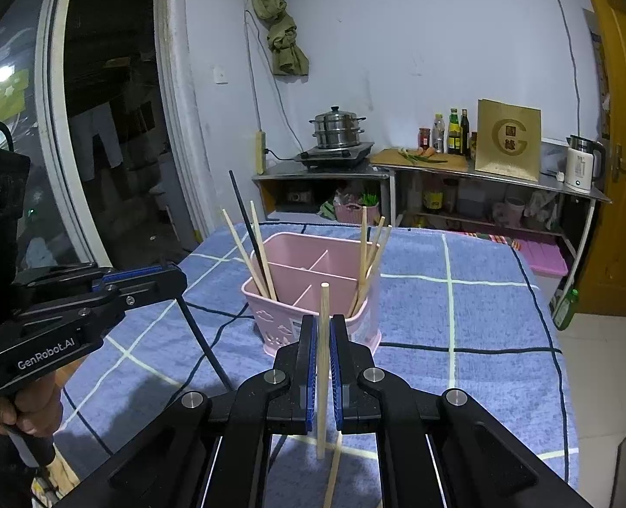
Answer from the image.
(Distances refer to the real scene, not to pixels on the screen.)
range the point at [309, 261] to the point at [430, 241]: 30.9 centimeters.
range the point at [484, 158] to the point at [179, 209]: 197.2 centimeters.
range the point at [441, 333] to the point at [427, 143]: 130.5 centimeters.
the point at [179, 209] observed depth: 183.3 centimeters.
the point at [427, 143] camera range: 130.4 centimeters.
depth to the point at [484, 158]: 88.4 centimeters.
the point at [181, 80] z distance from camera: 93.3 centimeters.
